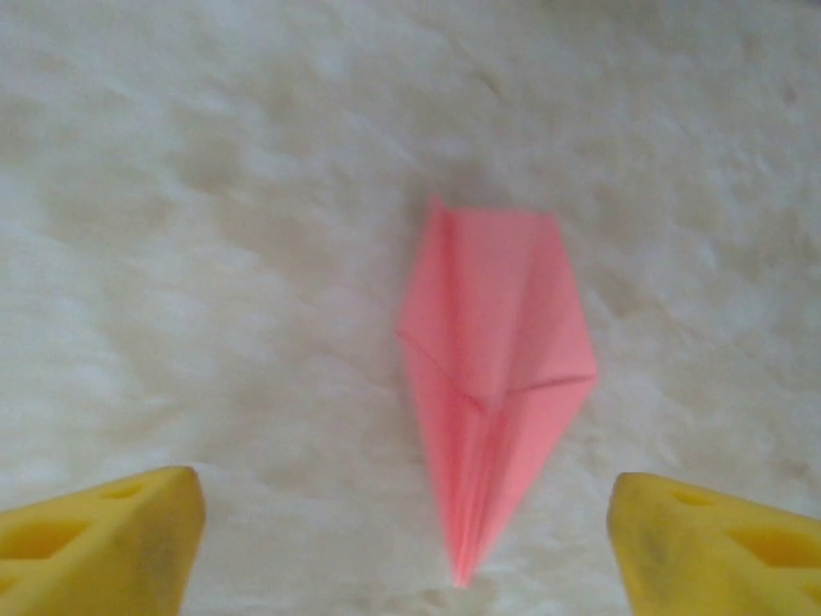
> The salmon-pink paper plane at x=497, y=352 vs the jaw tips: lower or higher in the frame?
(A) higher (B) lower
A
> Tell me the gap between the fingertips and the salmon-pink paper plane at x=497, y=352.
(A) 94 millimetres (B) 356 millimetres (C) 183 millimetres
C
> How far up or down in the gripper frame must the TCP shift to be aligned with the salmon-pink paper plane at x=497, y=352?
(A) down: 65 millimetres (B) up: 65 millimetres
A
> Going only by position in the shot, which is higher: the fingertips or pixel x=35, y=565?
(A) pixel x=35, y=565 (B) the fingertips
B
